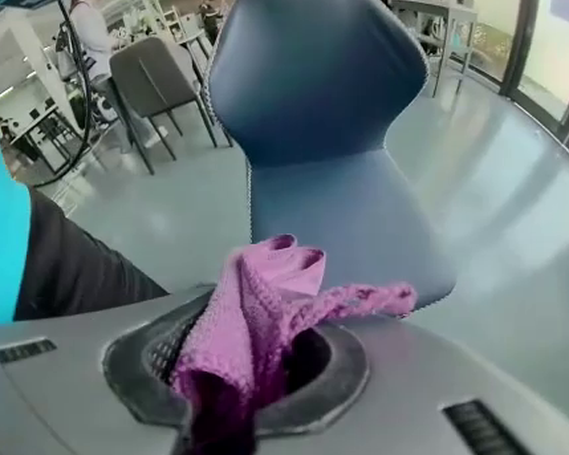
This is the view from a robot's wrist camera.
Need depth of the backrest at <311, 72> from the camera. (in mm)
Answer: 320
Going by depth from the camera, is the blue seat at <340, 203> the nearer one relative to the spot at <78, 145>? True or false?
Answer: true
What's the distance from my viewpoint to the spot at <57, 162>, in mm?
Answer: 1559
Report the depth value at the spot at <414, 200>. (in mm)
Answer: 423
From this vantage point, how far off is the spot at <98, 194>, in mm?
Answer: 1170
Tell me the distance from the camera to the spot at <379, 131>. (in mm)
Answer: 451
